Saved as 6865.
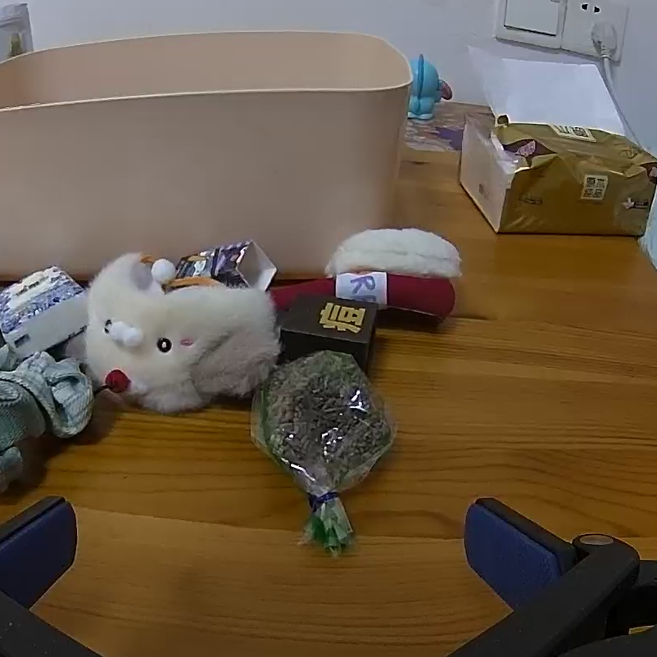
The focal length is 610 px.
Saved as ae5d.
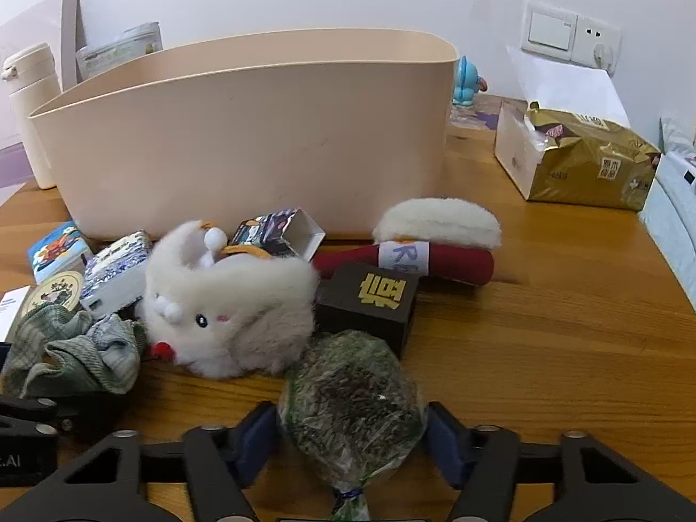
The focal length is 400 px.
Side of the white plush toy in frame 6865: left.
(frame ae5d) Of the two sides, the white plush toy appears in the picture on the left.
